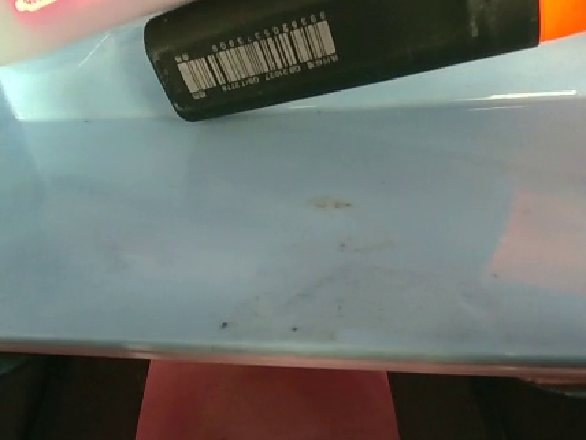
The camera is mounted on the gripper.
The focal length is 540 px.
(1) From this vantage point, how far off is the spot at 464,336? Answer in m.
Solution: around 0.072 meters
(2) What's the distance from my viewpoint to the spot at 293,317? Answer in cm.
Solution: around 7.7 centimeters
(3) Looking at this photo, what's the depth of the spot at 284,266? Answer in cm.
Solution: around 8.5 centimeters
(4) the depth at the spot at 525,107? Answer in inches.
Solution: around 4.8 inches
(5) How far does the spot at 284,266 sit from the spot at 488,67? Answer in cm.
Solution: around 7.2 centimeters
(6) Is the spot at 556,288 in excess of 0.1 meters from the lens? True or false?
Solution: false
